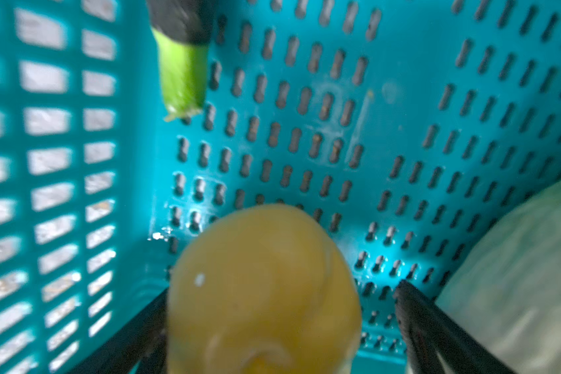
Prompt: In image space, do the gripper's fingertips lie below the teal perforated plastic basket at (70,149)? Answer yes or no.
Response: yes

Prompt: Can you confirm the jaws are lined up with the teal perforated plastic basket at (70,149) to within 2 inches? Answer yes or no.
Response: no

